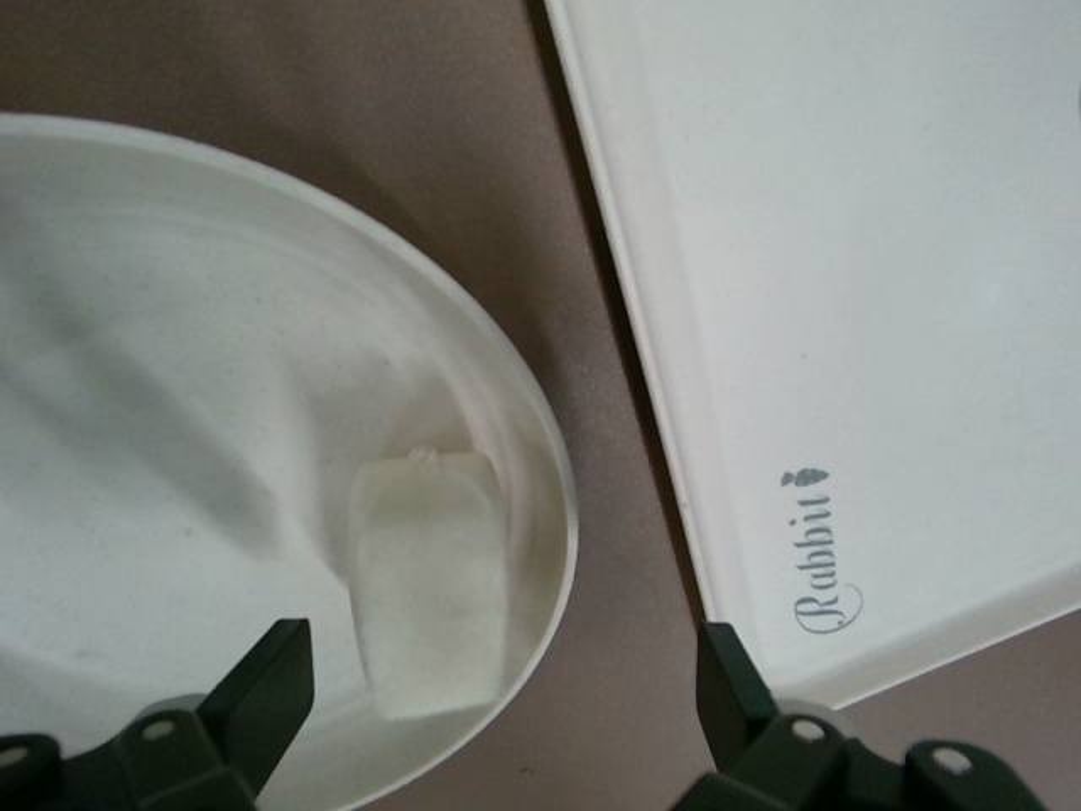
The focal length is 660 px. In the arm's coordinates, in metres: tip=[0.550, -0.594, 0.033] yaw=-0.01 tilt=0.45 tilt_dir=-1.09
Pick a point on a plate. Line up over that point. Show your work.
Plate: pixel (201, 372)
Spot straight below the gripper: (503, 655)
Error right in the image ≈ -0.063 m
Error up in the image ≈ 0.069 m
Image right, in the arm's axes = (cos(yaw), sin(yaw)) = (cos(-0.01), sin(-0.01)) = (1.000, -0.010)
Image up, in the arm's axes = (-sin(yaw), cos(yaw)) = (0.010, 1.000)
Move = error right × image right + error up × image up = -0.063 × (1.000, -0.010) + 0.069 × (0.010, 1.000) = (-0.062, 0.070) m
New position = tip + move = (0.550, -0.594) + (-0.062, 0.070) = (0.488, -0.524) m
Distance to move = √((-0.062)² + 0.070²) = 0.094 m
Lined up to begin with (within 0.02 m)? 0.094 ≥ 0.02, so no
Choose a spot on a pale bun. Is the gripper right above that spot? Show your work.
Pale bun: pixel (431, 583)
Spot straight below the gripper: (503, 655)
Error right in the image ≈ -0.016 m
Error up in the image ≈ 0.023 m
Image right, in the arm's axes = (cos(yaw), sin(yaw)) = (cos(-0.01), sin(-0.01)) = (1.000, -0.010)
Image up, in the arm's axes = (-sin(yaw), cos(yaw)) = (0.010, 1.000)
Move = error right × image right + error up × image up = -0.016 × (1.000, -0.010) + 0.023 × (0.010, 1.000) = (-0.016, 0.023) m
New position = tip + move = (0.550, -0.594) + (-0.016, 0.023) = (0.534, -0.571) m
Distance to move = √((-0.016)² + 0.023²) = 0.028 m
Lined up (within 0.02 m)? 0.028 ≥ 0.02, so no
